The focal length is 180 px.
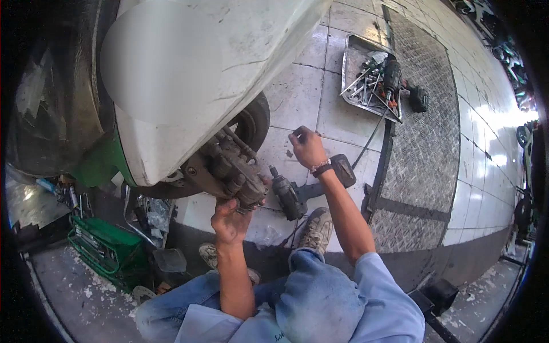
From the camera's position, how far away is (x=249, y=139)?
498 mm

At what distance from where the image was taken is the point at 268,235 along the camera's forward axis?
0.613m

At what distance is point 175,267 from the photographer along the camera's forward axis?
0.640 m

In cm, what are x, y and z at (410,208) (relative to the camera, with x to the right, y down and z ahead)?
(61.7, 17.9, 61.6)

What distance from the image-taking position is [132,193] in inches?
24.63

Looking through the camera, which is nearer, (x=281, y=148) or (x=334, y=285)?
(x=334, y=285)

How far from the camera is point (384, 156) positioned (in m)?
0.614

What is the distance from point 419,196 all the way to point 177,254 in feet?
3.754

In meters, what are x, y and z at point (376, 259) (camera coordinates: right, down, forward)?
(0.228, 0.204, 0.314)

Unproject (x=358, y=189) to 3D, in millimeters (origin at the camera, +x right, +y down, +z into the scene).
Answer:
(322, 78, 628)

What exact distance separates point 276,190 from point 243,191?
0.337 meters

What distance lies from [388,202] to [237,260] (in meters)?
0.626

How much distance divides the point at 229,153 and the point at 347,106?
0.568m

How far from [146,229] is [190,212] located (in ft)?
0.888

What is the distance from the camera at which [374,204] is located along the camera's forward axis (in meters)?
0.620

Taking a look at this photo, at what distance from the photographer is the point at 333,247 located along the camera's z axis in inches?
24.82

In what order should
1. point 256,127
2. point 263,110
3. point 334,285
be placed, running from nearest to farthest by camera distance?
point 334,285
point 263,110
point 256,127

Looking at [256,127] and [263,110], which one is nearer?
[263,110]

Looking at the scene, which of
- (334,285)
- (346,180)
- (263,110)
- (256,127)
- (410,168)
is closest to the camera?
(334,285)

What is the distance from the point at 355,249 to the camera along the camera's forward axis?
36.8 cm

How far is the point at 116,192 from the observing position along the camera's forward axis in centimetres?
64.8

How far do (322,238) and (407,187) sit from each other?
1.460 feet

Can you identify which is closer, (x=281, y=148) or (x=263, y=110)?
(x=263, y=110)
